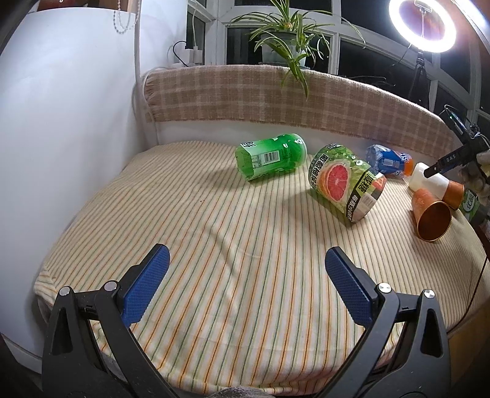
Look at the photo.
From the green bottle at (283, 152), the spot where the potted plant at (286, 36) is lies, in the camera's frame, 4.7 cm to the right, 35.1 cm up and 5.6 cm forward.
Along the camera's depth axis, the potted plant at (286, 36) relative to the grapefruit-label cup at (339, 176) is farther.
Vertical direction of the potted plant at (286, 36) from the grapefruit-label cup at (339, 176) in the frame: up
